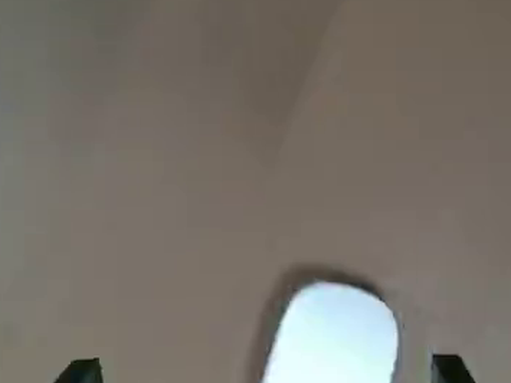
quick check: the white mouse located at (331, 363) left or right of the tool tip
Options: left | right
right
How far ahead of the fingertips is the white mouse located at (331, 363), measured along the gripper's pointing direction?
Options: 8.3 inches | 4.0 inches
4.0 inches
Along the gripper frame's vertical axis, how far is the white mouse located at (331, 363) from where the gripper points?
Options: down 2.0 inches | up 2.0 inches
down 2.0 inches
